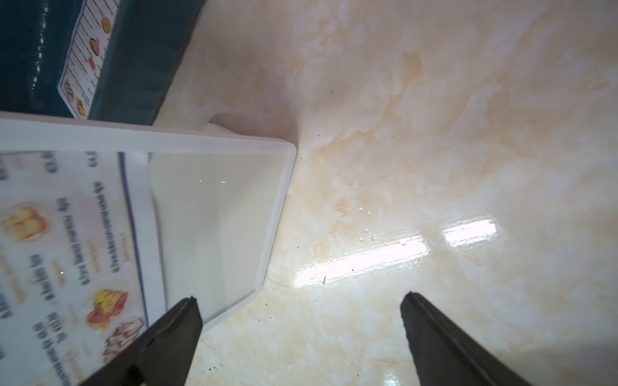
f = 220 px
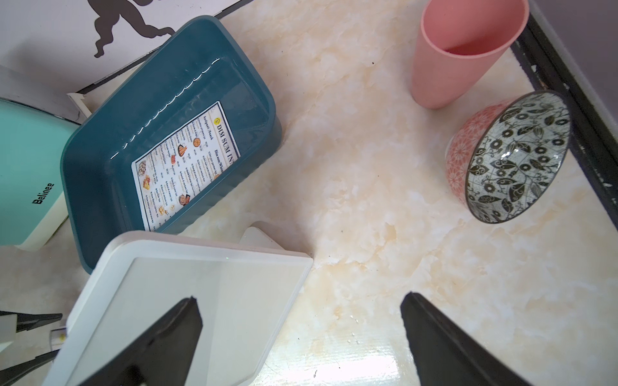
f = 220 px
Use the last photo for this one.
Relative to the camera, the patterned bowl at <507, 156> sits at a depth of 245 millimeters.
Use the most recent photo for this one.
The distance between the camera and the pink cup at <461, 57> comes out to 186 millimeters.
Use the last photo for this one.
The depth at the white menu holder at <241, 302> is 201 millimeters.
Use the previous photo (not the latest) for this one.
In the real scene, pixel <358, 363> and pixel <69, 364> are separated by 224 millimeters, point to point.
